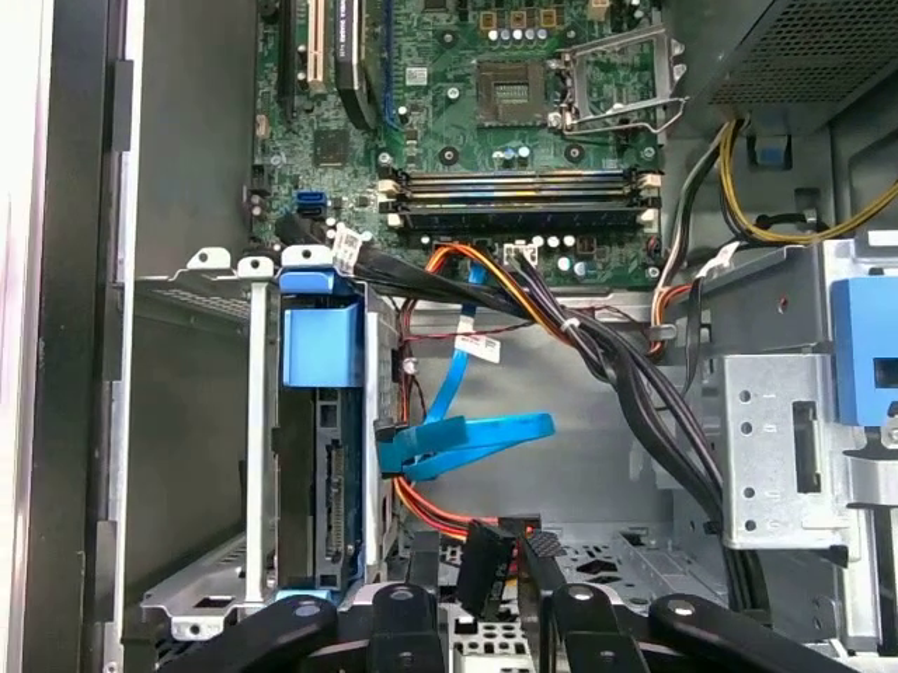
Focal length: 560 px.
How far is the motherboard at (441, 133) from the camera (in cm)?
33.5
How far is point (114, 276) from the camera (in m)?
0.179
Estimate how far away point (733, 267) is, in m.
0.235
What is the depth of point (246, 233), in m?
0.325
